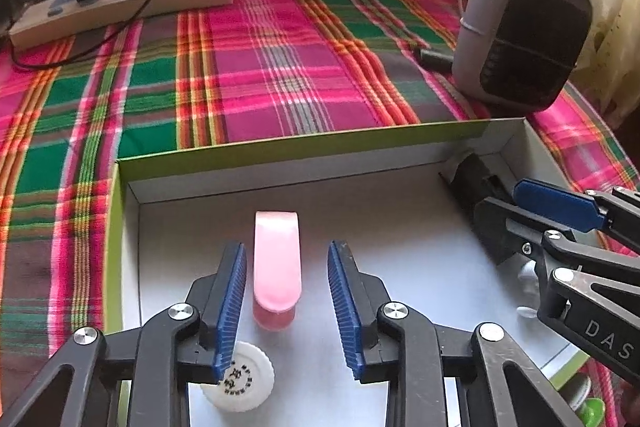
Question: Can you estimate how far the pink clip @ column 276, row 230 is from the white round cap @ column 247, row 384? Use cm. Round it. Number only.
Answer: 6

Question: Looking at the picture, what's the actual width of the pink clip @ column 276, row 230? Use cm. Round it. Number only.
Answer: 2

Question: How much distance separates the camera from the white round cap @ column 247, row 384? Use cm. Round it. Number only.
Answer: 9

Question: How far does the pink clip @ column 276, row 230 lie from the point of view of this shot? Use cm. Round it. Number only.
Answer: 13

